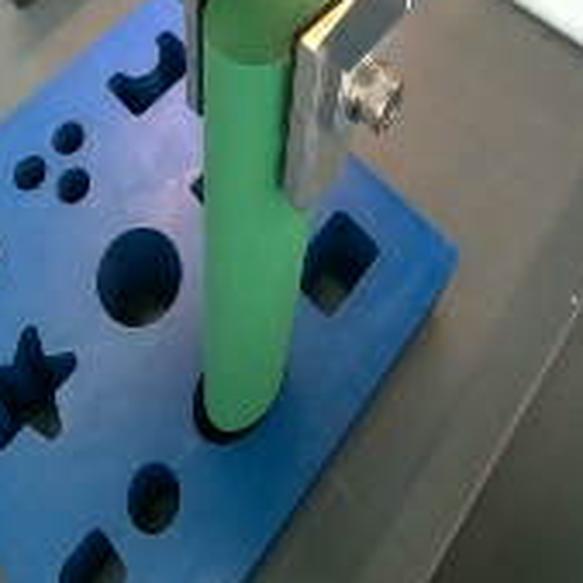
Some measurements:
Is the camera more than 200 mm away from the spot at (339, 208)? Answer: Yes
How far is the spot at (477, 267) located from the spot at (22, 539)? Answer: 272 mm
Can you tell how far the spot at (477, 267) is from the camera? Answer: 344 mm
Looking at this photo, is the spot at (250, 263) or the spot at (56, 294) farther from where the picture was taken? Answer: The spot at (56, 294)
